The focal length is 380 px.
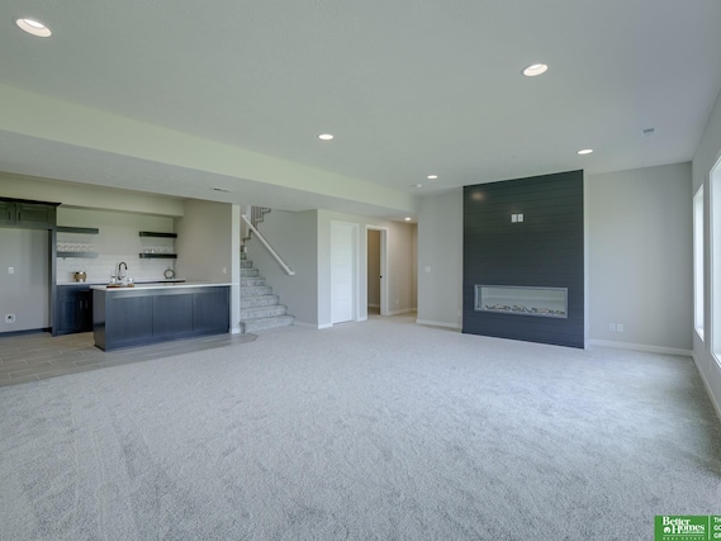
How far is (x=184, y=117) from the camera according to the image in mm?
3538

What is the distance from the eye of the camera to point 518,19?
2.22 m

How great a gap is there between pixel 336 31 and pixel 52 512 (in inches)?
121

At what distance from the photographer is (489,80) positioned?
2.93m

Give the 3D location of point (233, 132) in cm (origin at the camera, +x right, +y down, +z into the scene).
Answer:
(-136, -147, 395)

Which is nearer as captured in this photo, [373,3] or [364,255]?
[373,3]

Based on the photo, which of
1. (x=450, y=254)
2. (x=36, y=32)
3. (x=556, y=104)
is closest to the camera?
(x=36, y=32)

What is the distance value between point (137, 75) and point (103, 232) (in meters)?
6.11

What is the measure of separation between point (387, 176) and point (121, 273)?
5.85 m

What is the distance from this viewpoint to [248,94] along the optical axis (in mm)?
3078

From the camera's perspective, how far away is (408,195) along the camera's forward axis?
7.69 m

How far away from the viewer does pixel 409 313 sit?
972 cm

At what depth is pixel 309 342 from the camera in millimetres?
6042

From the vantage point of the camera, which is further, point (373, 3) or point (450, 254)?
point (450, 254)

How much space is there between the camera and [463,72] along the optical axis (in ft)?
9.22

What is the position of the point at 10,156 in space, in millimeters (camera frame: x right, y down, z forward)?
(-3443, -1122, 3557)

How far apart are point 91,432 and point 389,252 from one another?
23.6 ft

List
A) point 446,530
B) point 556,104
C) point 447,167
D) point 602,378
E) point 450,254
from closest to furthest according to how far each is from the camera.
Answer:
point 446,530, point 556,104, point 602,378, point 447,167, point 450,254

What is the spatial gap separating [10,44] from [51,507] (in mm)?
2794

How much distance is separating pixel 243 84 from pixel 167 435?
107 inches

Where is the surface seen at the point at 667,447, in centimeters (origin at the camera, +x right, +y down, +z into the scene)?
(209, 121, 266)

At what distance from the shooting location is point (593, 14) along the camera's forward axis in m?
2.19

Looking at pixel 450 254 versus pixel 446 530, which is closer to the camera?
pixel 446 530
